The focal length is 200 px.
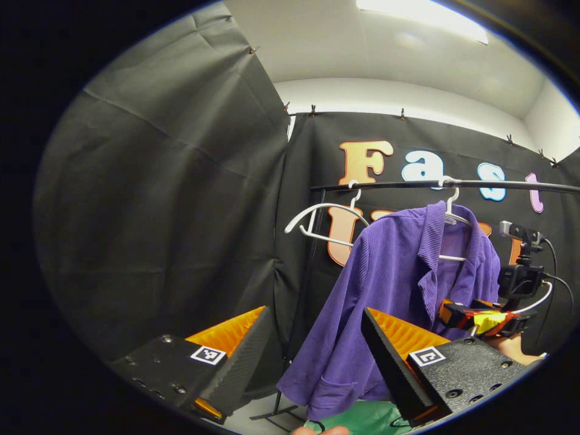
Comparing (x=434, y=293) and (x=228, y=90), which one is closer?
(x=434, y=293)

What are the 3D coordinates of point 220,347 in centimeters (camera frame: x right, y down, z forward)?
(-4.3, 8.1, 8.0)

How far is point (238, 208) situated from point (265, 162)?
321 mm

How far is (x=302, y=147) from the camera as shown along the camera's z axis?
1.050 meters

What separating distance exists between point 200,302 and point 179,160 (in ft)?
1.632

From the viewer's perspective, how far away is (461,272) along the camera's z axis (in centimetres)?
25.4

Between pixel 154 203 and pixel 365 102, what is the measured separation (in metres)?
2.057

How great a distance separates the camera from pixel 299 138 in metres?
1.075

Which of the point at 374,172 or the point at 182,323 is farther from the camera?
the point at 374,172

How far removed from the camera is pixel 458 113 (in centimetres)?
109.2

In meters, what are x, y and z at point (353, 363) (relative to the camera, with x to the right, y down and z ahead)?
(0.095, 0.288, 0.230)

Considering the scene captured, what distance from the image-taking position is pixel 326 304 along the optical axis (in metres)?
0.301

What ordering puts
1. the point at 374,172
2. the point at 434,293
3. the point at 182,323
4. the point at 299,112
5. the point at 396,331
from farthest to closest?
the point at 299,112
the point at 374,172
the point at 182,323
the point at 434,293
the point at 396,331

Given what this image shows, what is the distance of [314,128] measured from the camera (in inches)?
41.32

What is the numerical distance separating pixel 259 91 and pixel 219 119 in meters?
0.351

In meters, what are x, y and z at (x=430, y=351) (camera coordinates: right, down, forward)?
(0.065, 0.076, 0.053)

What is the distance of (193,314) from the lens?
49.9cm

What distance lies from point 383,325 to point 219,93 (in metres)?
0.762

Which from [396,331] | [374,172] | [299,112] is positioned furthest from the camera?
[299,112]

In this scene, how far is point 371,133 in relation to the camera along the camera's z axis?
886mm

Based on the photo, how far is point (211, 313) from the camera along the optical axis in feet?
1.923

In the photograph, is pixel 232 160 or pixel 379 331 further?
pixel 232 160

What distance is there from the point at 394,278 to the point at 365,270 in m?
0.058
